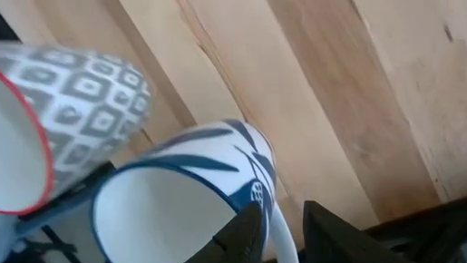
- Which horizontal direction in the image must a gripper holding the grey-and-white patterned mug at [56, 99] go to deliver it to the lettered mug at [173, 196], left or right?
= right
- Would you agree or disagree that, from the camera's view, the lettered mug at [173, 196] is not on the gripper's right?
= agree
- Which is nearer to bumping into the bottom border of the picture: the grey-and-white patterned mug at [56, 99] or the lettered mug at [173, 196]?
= the lettered mug
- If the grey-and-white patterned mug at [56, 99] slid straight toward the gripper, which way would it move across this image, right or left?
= right
